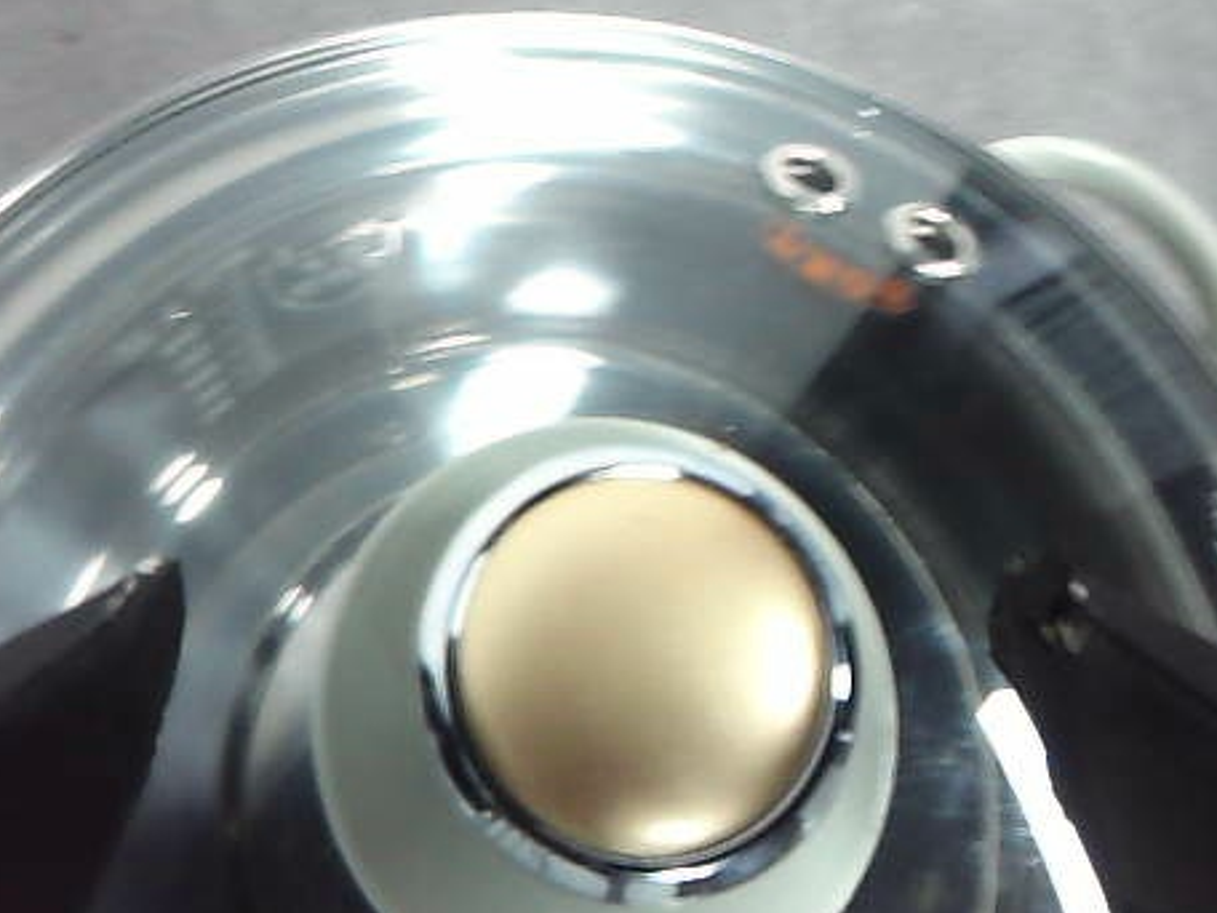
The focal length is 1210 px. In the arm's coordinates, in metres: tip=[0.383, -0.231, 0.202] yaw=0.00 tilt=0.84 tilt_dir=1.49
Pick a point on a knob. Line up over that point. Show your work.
Knob: pixel (639, 711)
Spot straight below the gripper: (595, 596)
Offset right in the picture ≈ 0.005 m
Offset up in the picture ≈ -0.012 m
Picture right, in the arm's axes = (cos(yaw), sin(yaw)) = (cos(0.00), sin(0.00)) = (1.000, 0.000)
Picture up, in the arm's axes = (-sin(yaw), cos(yaw)) = (0.000, 1.000)
Move = offset right × picture right + offset up × picture up = 0.005 × (1.000, 0.000) + (-0.012) × (0.000, 1.000) = (0.005, -0.012) m
New position = tip + move = (0.383, -0.231) + (0.005, -0.012) = (0.388, -0.243) m
Distance to move = √(0.005² + (-0.012)²) = 0.013 m
Lined up to begin with (within 0.02 m)? 0.013 < 0.02, so yes
